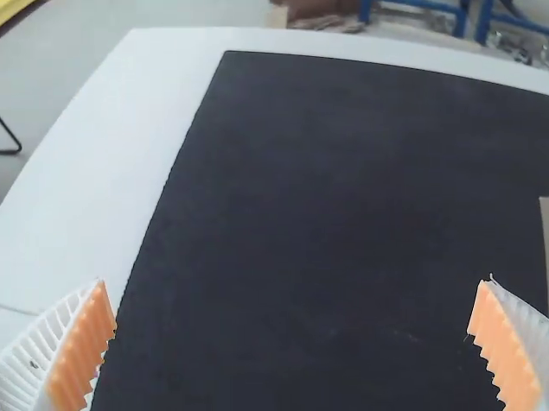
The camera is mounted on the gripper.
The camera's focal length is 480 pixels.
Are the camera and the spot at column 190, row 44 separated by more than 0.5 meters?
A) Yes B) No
A) Yes
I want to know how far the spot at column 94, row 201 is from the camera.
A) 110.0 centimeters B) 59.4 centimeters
B) 59.4 centimeters
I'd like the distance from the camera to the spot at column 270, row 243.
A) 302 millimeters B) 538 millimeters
B) 538 millimeters
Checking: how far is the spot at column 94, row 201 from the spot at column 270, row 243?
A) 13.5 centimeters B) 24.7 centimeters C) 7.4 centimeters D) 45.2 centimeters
B) 24.7 centimeters
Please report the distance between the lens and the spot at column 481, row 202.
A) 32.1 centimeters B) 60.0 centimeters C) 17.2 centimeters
B) 60.0 centimeters
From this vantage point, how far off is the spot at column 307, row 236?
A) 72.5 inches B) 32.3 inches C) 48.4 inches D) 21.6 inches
D) 21.6 inches
